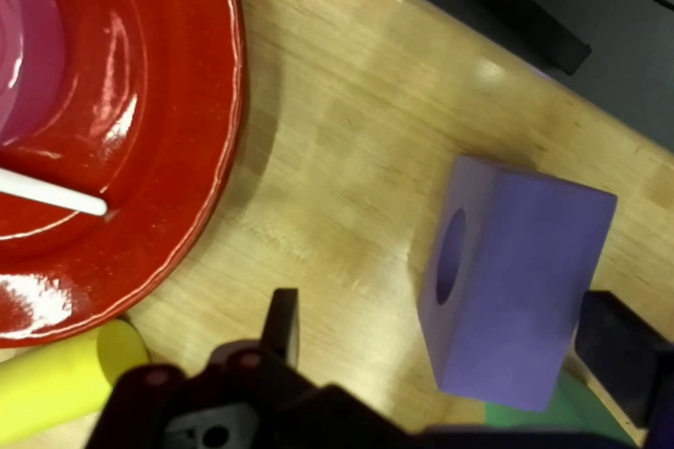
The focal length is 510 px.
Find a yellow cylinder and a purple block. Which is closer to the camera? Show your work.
Yellow cylinder: pixel (46, 387), depth ≈ 22.5 cm
Purple block: pixel (523, 227), depth ≈ 15.6 cm
Comparison: 15.6 < 22.5
Closer to the camera: purple block
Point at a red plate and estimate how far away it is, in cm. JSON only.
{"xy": [21, 270], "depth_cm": 23.5}
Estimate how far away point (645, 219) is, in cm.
22.7
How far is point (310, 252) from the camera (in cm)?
24.1
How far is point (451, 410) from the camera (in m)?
0.255
